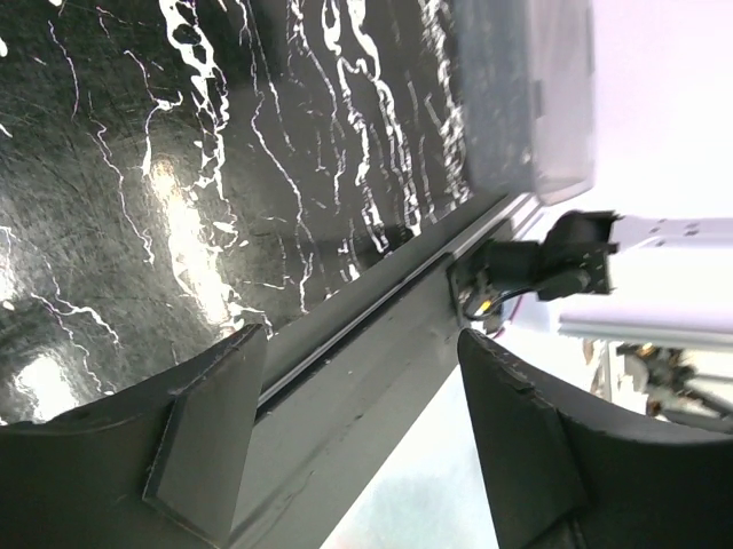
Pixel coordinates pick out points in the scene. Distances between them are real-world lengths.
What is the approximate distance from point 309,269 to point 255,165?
0.081 meters

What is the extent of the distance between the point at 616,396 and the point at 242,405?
158.8 cm

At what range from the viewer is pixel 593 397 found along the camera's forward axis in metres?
0.089

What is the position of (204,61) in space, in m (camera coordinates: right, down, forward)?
(-0.092, -0.122, 0.248)

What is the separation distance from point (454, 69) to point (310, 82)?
0.245m

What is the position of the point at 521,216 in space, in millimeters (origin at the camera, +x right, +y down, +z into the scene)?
(231, -94, 671)

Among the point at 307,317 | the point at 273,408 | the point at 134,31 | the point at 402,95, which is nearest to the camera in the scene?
the point at 134,31

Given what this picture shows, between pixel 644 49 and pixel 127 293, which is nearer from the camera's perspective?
pixel 127 293

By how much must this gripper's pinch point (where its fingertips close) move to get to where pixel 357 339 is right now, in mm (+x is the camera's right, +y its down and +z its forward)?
(-7, 30, 214)

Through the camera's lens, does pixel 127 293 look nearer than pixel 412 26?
Yes

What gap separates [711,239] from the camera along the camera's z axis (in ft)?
1.291

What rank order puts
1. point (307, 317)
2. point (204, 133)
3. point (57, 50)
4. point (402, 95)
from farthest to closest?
point (402, 95) → point (307, 317) → point (204, 133) → point (57, 50)

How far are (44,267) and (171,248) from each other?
5.8 centimetres

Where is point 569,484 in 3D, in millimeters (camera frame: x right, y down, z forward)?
(32, 33, 71)

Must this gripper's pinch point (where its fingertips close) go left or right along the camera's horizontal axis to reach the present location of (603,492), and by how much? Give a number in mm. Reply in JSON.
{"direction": "right", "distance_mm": 34}

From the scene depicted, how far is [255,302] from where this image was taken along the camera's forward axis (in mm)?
281

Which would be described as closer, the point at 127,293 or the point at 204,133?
the point at 127,293

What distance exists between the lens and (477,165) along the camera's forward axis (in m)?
0.513

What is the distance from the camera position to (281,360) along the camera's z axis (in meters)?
0.301

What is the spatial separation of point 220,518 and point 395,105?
1.220ft

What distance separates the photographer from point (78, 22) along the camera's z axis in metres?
0.198

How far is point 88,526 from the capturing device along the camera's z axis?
0.197 ft

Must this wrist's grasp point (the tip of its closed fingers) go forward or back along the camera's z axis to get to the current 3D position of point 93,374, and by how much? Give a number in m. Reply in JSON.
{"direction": "forward", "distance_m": 0.056}

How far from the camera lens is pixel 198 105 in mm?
246

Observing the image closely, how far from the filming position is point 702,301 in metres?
0.694

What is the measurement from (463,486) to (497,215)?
1.134 ft

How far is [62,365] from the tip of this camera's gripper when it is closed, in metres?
0.143
